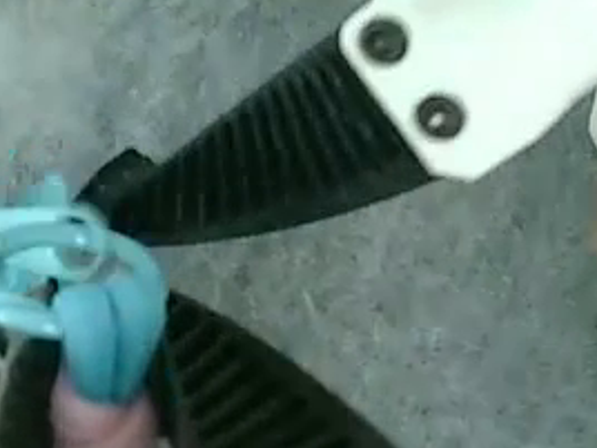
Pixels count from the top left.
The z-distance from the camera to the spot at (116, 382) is 11.7 cm.
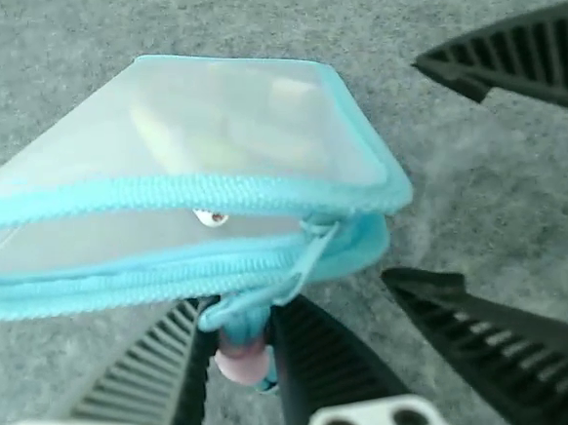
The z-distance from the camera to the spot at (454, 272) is 21.5 cm.
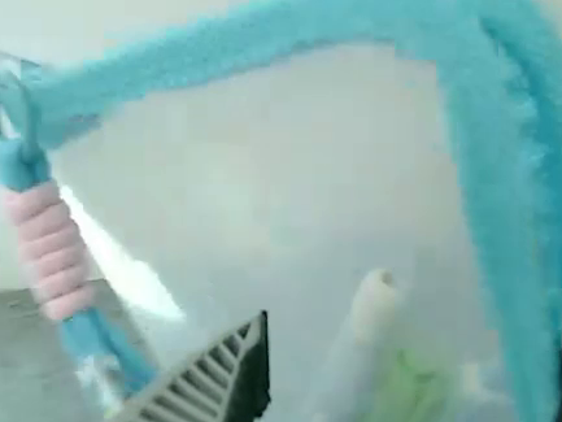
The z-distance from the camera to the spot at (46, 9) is 42.0 cm.
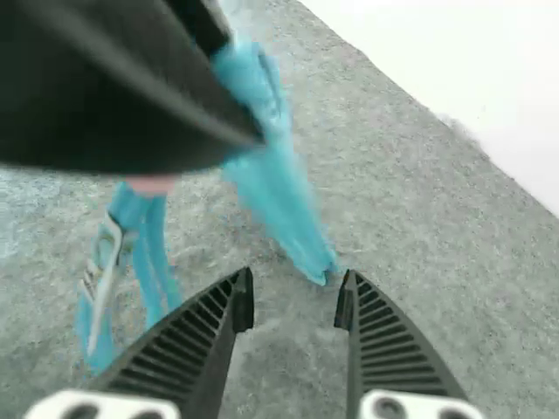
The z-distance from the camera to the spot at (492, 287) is 31.2 cm.
